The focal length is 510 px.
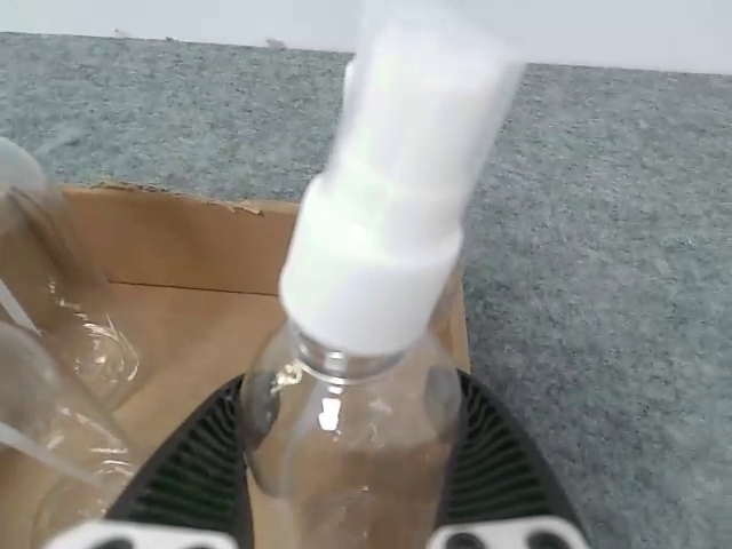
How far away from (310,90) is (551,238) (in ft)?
0.58

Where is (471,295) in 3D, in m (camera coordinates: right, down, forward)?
(0.040, 0.008, 0.215)

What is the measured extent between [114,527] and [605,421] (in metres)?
0.16

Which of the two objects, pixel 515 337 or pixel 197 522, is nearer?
pixel 197 522

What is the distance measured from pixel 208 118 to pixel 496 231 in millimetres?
176

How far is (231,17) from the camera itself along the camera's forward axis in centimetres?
32.3

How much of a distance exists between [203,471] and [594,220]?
0.22 metres

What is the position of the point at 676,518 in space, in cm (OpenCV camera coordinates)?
(9.7, 7.9, 16.6)

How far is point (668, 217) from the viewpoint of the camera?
0.827ft

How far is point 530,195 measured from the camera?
10.17 inches

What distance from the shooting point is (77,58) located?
324 millimetres

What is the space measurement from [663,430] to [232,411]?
0.16m

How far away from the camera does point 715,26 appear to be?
1.109ft

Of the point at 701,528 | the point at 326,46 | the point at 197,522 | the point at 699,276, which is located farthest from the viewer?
the point at 326,46

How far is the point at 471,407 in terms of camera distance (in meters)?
0.11

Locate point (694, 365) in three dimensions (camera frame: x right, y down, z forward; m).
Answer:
(0.123, 0.035, 0.201)

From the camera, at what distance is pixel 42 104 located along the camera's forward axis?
0.972 ft

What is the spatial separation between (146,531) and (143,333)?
148mm

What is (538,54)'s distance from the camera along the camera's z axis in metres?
0.35

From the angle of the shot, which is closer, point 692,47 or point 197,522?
point 197,522

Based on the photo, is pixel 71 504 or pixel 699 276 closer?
pixel 71 504

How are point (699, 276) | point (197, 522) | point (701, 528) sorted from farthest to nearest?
point (699, 276), point (701, 528), point (197, 522)

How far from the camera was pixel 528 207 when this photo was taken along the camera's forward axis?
25.2cm
